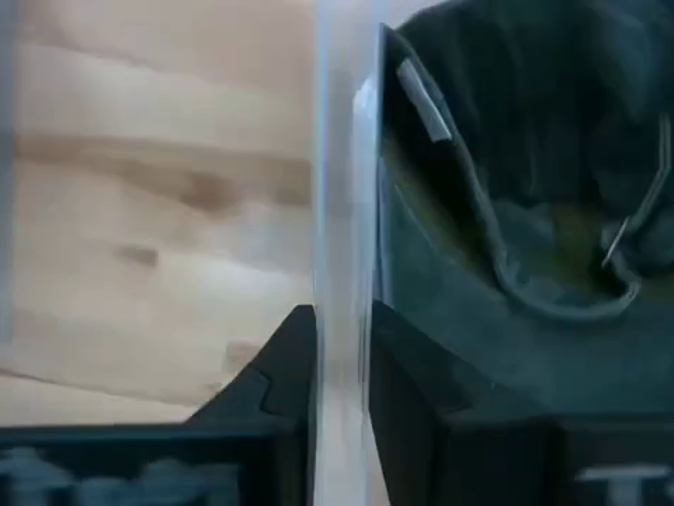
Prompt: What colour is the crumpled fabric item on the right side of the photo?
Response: Dark green

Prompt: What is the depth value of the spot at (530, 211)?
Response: about 24.2 cm

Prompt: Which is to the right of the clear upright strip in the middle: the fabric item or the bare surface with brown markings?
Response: The fabric item

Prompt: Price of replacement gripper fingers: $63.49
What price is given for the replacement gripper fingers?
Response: $63.49

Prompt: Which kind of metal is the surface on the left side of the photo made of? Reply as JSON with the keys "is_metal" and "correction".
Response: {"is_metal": false, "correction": "The surface on the left looks like light wood, not metal."}

